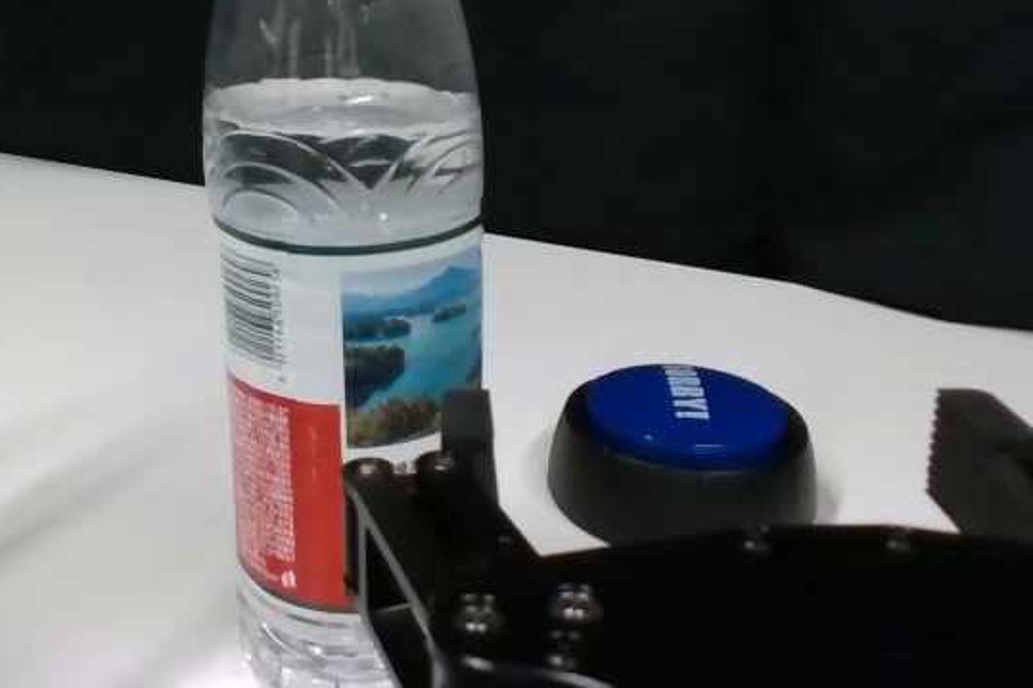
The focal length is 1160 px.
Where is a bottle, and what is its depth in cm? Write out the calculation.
Position in the image: (340, 104)
Endpoints: (219, 228), (480, 228)
Size in the image = 480 - 219 = 261 px
Physical size ≈ 5.8 cm
Depth = focal length · physical size / size in the image = 1160 · 5.8 / 261 = 25.8 cm
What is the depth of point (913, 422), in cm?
45.2
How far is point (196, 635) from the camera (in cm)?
32.0
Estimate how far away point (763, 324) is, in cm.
54.7
